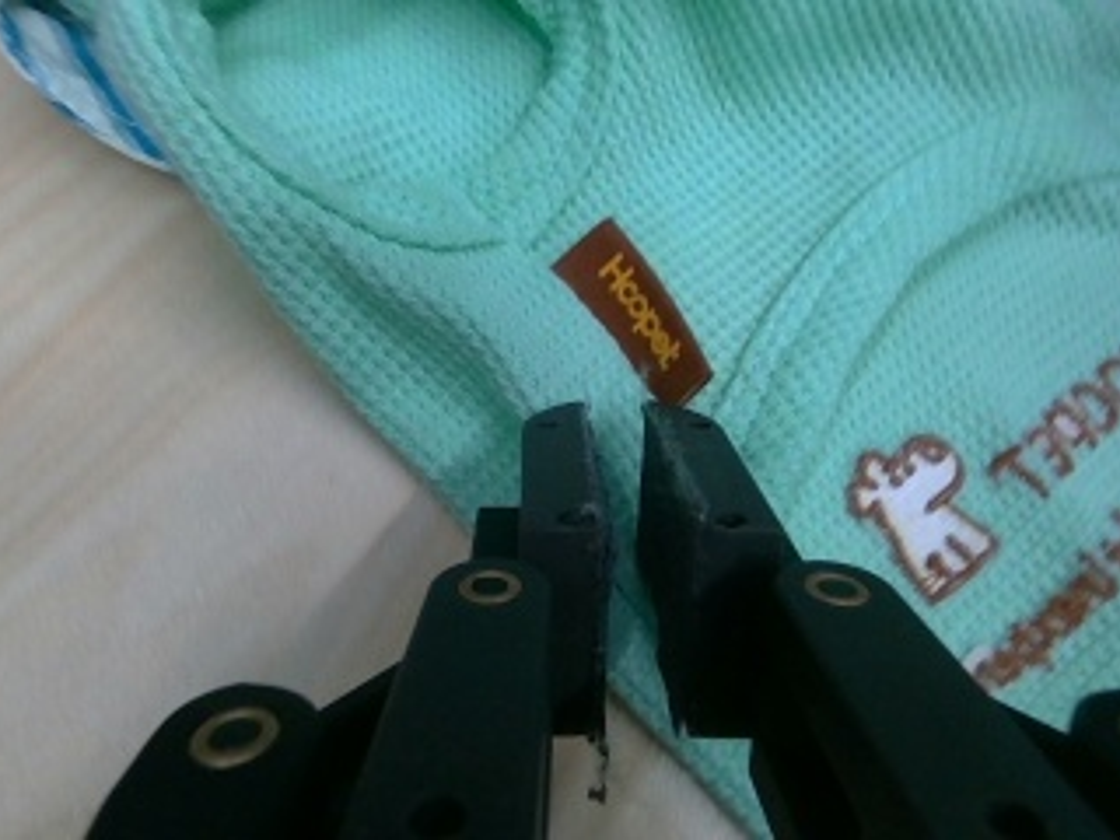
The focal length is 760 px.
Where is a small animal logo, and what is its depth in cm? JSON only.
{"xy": [908, 481], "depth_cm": 10.1}
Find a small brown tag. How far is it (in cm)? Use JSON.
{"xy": [607, 274], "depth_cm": 10.7}
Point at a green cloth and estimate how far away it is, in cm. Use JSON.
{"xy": [929, 190], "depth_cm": 11.6}
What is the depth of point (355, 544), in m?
0.112
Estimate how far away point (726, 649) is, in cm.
7.5
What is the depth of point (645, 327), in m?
0.105
